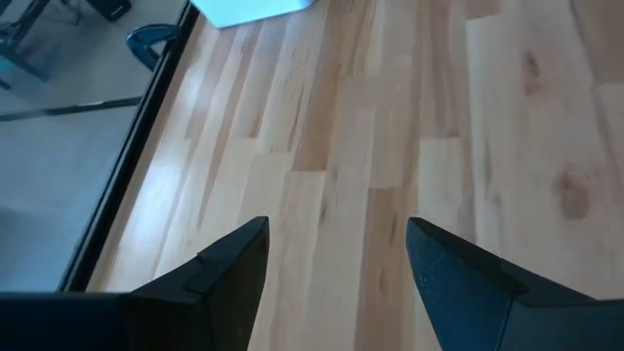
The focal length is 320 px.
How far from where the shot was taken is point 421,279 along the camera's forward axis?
0.310 ft

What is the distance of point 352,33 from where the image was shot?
1.275 ft

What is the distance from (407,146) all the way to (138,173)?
34.4 cm

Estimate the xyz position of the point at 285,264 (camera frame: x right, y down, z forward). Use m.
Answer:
(-0.027, 0.079, 0.289)

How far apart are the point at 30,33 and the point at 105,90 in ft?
6.490

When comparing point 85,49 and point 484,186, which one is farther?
point 85,49

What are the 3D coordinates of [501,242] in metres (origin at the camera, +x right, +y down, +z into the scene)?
(0.140, 0.048, 0.235)

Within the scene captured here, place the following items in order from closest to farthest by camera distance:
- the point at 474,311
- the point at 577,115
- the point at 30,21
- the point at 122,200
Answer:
the point at 474,311, the point at 577,115, the point at 122,200, the point at 30,21

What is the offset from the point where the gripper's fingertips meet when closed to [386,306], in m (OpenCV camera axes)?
(0.046, 0.081, 0.135)

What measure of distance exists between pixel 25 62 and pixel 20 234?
1929mm

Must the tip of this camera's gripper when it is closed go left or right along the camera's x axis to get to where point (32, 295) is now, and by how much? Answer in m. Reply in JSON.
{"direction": "left", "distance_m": 0.042}

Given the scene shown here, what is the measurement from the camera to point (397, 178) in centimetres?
28.6

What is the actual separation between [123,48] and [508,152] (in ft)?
10.295

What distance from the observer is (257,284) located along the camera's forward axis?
90 millimetres

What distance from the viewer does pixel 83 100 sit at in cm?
247.4

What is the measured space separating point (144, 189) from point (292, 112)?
21.4 cm

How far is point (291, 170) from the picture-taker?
333 millimetres

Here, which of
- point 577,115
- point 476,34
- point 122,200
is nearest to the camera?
point 577,115

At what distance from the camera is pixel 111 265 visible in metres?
0.365

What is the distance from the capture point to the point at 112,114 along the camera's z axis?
223.0 centimetres

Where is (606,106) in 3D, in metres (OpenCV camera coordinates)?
(0.232, -0.057, 0.248)

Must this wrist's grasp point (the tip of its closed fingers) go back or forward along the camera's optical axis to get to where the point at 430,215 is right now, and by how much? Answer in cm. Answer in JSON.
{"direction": "forward", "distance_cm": 15.2}

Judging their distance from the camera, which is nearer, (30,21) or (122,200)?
(122,200)

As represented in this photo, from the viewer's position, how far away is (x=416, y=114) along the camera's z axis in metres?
0.307

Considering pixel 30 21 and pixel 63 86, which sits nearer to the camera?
pixel 63 86

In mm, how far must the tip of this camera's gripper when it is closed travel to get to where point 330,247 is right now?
177

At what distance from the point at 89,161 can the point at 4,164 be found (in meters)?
1.016
